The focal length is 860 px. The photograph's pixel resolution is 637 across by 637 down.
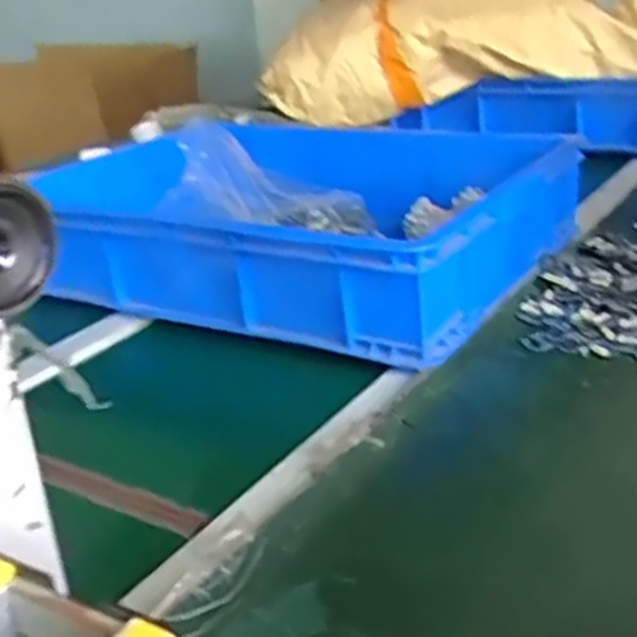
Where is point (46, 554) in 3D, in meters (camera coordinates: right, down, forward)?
(-0.129, 0.112, 0.417)

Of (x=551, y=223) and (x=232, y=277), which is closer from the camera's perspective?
(x=232, y=277)

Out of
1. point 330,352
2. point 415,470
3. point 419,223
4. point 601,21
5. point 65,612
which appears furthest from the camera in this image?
point 601,21

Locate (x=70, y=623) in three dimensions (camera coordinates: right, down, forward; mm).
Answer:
(-91, 112, 325)

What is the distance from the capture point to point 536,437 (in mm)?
650

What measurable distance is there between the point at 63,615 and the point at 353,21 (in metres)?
1.180

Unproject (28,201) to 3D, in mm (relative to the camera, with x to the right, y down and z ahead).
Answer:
(-117, -47, 349)

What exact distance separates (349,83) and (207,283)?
25.40 inches

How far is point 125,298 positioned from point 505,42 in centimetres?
80.2

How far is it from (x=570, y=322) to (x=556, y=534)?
29.5 centimetres

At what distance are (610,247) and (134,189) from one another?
616 mm

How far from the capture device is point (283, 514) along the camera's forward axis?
1.895 feet

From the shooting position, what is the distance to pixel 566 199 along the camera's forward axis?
925 millimetres

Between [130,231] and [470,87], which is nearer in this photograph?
[130,231]

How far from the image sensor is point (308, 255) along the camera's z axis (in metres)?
0.748

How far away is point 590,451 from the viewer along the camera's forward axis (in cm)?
62.2

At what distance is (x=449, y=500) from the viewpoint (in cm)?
58.9

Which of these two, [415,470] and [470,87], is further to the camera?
[470,87]

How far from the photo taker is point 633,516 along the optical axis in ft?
1.849

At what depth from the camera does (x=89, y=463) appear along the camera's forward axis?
3.101 feet

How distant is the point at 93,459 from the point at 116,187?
0.398 meters

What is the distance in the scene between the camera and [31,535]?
1.351 feet

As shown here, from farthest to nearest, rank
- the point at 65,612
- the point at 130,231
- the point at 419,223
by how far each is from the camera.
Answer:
1. the point at 419,223
2. the point at 130,231
3. the point at 65,612
